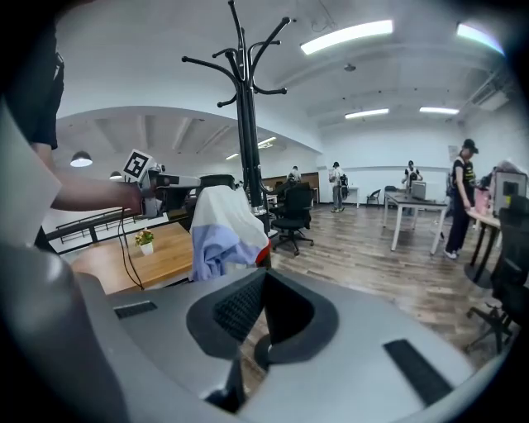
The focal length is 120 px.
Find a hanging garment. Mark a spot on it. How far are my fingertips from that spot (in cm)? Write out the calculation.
Where the fingertips would meet: at (258, 269), depth ≈ 10.7 cm
Hanging garment: at (221, 232), depth ≈ 25.7 cm
Ahead = object depth - fingertip depth = 25.7 - 10.7 = 15.0 cm
Right of the fingertips ≈ -8.8 cm
Down from the fingertips ≈ -0.6 cm
Distance = √(ahead² + right² + down²) = √(15.0² + (-8.8)² + (-0.6)²) = 17.4 cm
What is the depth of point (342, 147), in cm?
389.6
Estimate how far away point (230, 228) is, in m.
0.273
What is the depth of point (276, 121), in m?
2.377
